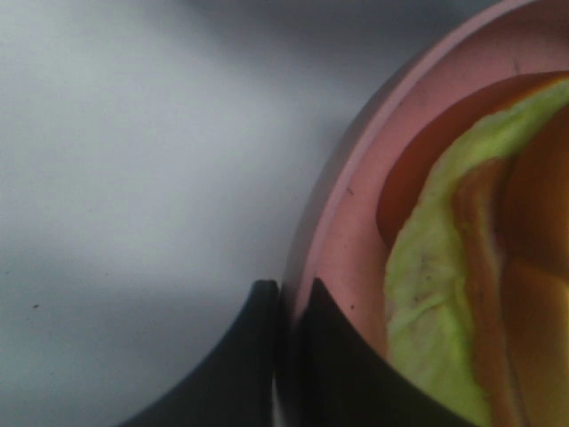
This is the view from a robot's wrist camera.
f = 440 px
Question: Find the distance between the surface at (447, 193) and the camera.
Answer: 4.8 inches

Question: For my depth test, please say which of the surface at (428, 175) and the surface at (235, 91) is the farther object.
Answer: The surface at (235, 91)

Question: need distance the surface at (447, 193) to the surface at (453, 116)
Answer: 0.9 inches

